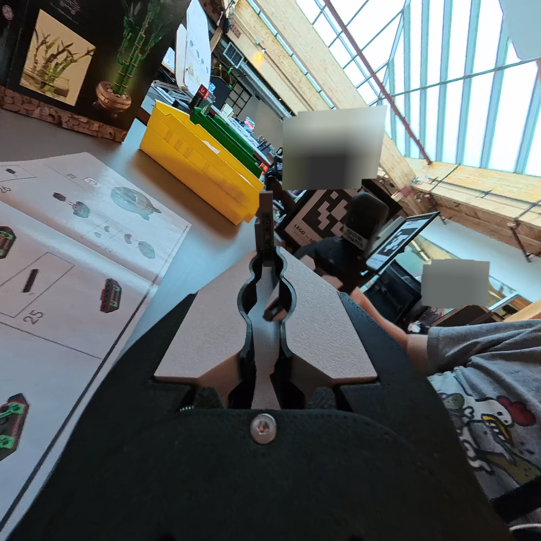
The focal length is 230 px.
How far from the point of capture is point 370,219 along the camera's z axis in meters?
0.264

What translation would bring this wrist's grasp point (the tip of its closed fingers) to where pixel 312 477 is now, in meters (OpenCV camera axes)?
(0.009, 0.054, -0.109)

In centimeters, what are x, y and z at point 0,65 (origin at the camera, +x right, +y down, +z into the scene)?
(-30.4, -23.1, 25.6)

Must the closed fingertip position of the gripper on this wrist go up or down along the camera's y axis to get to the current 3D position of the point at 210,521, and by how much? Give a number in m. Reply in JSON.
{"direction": "down", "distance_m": 0.057}

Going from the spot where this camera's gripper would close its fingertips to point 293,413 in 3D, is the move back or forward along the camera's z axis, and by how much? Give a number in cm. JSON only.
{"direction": "back", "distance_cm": 10.0}

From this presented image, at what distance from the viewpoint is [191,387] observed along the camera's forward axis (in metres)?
0.063

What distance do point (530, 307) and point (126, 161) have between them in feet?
16.062

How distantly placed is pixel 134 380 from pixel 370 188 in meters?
0.734

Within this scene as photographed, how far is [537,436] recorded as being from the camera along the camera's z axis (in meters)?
0.240

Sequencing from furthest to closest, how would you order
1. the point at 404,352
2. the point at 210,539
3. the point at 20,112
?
1. the point at 20,112
2. the point at 404,352
3. the point at 210,539

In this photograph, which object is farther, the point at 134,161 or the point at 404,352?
the point at 134,161

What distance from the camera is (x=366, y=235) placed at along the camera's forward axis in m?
0.289

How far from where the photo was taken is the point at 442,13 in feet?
14.669

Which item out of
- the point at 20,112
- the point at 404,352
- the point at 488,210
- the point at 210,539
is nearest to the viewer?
the point at 210,539

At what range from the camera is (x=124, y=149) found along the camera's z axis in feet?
1.423

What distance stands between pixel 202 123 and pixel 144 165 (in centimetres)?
36.5

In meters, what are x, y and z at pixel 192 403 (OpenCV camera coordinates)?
(-0.021, 0.036, 0.061)

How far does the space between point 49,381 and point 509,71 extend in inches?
278.98

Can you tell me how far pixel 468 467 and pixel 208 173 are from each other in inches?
21.94

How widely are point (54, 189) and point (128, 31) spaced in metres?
0.264

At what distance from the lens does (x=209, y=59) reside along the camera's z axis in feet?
4.155

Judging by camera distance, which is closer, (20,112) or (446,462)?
(446,462)

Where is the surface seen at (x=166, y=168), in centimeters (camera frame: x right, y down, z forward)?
(-23.1, -22.7, 50.6)

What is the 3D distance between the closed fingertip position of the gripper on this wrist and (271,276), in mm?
346

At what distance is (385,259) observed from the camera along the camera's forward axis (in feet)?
2.945

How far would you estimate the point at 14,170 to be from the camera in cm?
22.1

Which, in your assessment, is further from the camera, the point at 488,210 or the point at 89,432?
the point at 488,210
